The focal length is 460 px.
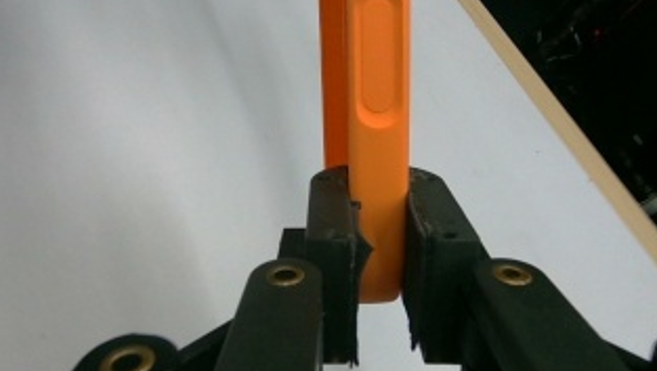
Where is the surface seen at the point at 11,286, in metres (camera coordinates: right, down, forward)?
(-0.116, 0.037, 0.168)

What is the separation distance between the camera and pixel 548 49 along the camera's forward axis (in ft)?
6.11

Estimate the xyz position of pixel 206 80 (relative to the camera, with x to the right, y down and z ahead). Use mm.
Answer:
(-71, -62, 268)

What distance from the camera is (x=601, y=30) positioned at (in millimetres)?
1778

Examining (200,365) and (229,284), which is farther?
(229,284)

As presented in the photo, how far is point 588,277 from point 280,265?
0.32 meters

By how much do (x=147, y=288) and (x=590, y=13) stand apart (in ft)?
6.80

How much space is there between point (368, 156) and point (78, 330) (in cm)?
14.2

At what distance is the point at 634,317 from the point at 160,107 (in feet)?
1.13

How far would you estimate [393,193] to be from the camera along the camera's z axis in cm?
9.0

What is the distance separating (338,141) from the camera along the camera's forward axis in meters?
0.13

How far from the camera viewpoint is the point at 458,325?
8.0 centimetres

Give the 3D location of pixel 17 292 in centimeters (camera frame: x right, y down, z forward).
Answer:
(-11.4, 3.9, 16.8)

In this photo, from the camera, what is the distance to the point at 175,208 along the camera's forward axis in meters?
0.21

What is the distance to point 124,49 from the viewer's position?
0.835ft

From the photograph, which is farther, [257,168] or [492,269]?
[257,168]

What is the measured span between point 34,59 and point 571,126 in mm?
495

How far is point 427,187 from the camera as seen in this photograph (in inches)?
3.77

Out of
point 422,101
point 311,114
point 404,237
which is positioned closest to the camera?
point 404,237

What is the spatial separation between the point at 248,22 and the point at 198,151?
12.6cm

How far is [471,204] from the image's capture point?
0.31m

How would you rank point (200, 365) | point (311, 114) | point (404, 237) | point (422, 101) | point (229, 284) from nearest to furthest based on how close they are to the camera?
1. point (200, 365)
2. point (404, 237)
3. point (229, 284)
4. point (311, 114)
5. point (422, 101)

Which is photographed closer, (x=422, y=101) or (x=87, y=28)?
(x=87, y=28)
